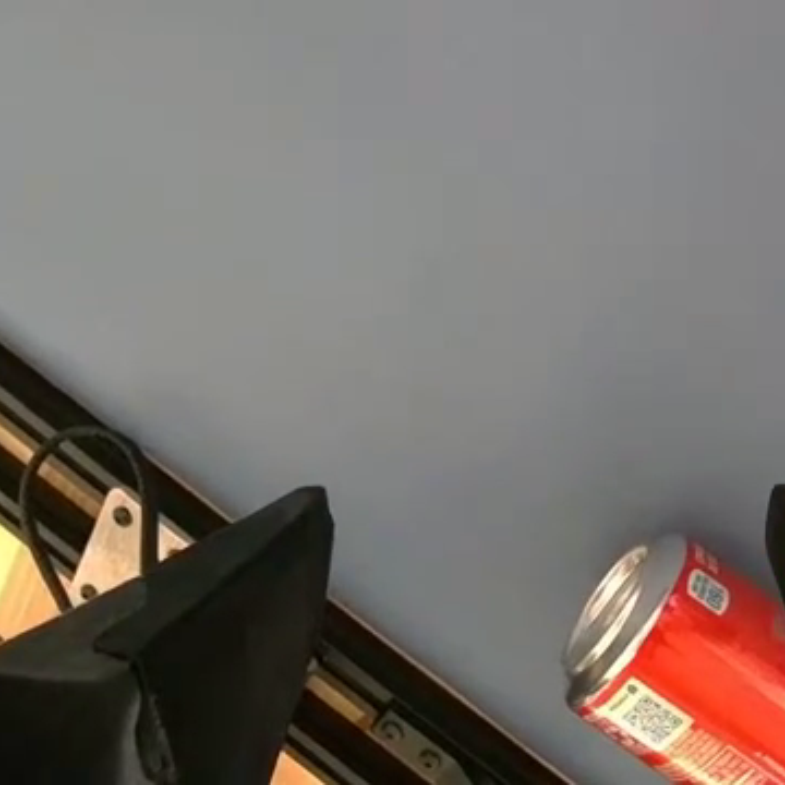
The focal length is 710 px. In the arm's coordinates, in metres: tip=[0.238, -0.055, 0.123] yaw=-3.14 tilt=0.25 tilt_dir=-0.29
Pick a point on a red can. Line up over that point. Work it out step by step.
Red can: at (696, 668)
Going straight down, the gripper lands at: (611, 357)
Error right in the image ≈ 0.029 m
Error up in the image ≈ -0.060 m
Image right, in the arm's axes = (cos(yaw), sin(yaw)) = (cos(-3.14), sin(-3.14)) = (-1.000, -0.002)
Image up, in the arm's axes = (-sin(yaw), cos(yaw)) = (0.002, -1.000)
Move = error right × image right + error up × image up = 0.029 × (-1.000, -0.002) + (-0.060) × (0.002, -1.000) = (-0.029, 0.060) m
Target = tip + move = (0.238, -0.055) + (-0.029, 0.060) = (0.209, 0.005) m
Distance to move = √((-0.029)² + 0.060²) = 0.067 m
Lined up already (within 0.02 m)? 0.067 ≥ 0.02, so no
